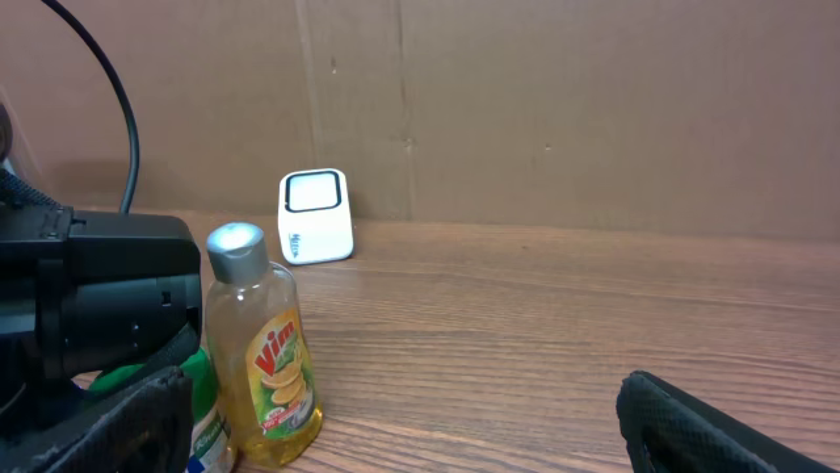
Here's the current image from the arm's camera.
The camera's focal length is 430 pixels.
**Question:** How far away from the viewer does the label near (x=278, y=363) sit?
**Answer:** roughly 10.2 inches

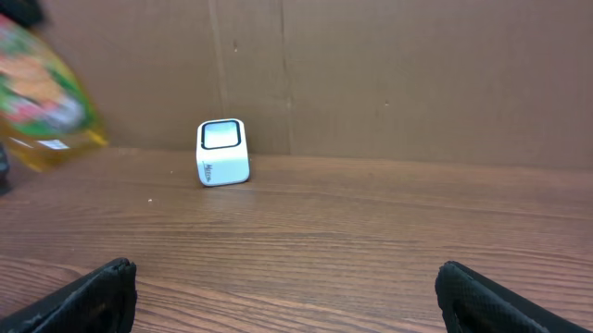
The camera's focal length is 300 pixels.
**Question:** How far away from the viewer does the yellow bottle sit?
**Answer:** roughly 8.2 inches

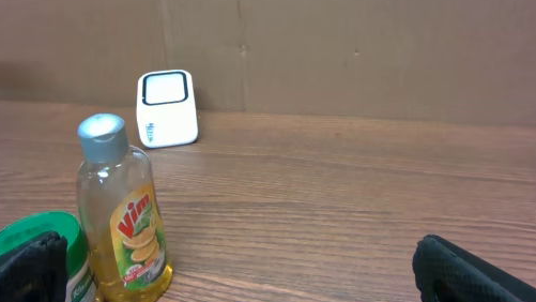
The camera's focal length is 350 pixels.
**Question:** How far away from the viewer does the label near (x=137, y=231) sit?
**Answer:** roughly 10.2 inches

